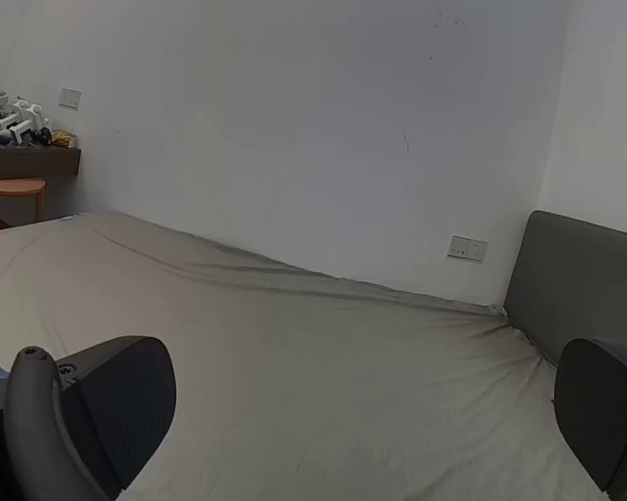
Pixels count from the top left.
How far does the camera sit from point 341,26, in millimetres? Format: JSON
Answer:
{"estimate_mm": 1254}
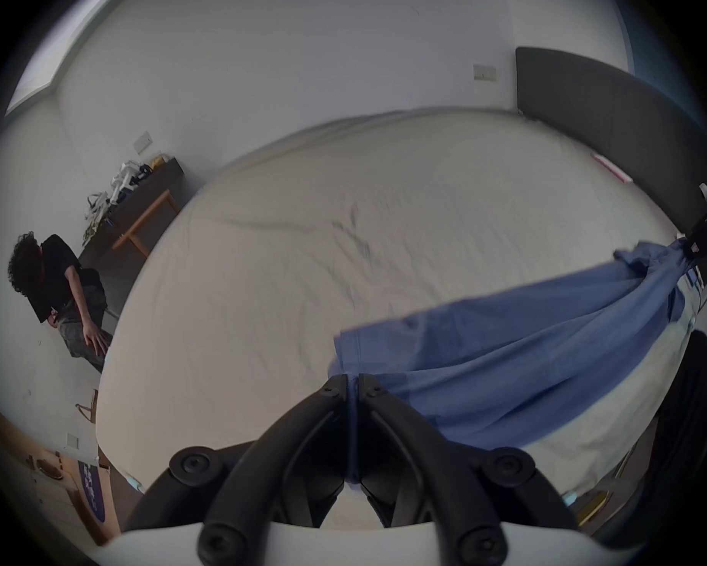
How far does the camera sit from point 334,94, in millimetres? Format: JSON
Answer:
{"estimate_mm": 881}
